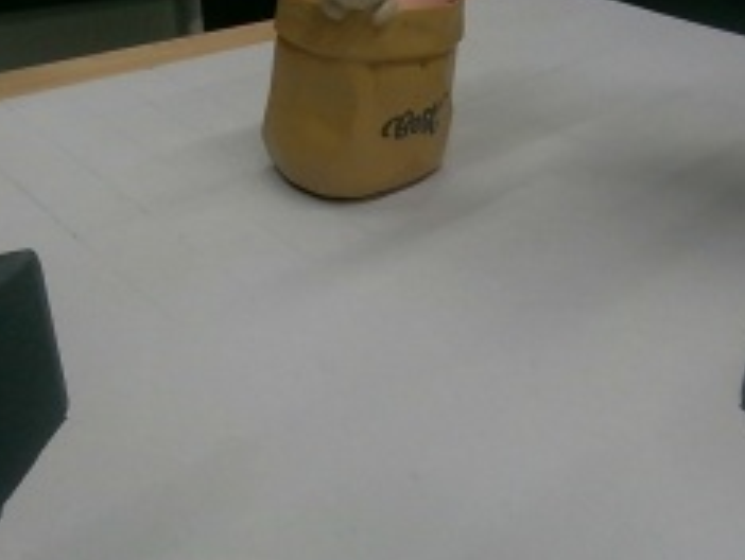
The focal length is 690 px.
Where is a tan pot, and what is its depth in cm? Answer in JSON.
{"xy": [361, 74], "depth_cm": 26.4}
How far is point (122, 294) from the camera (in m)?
0.24
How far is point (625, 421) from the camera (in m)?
0.20
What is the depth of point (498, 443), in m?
0.20
